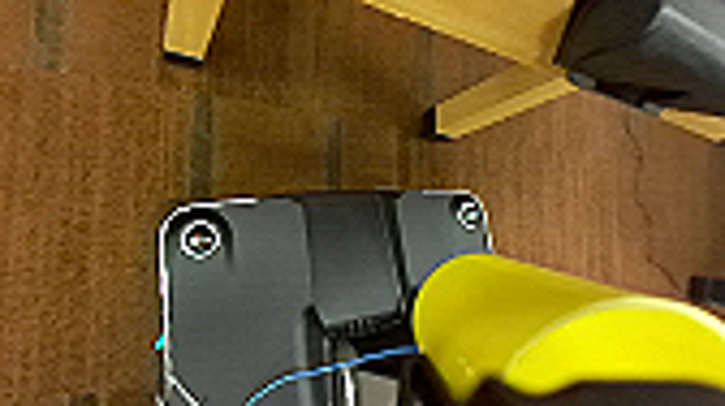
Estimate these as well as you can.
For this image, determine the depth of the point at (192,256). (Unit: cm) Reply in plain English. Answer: The camera is 60.5 centimetres from the point at (192,256).
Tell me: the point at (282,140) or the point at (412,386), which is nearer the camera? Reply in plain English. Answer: The point at (412,386), I think.
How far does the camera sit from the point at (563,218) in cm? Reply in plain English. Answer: Roughly 142.6 centimetres from the viewpoint.
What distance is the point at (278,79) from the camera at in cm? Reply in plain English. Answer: I'd estimate 98.2 centimetres.
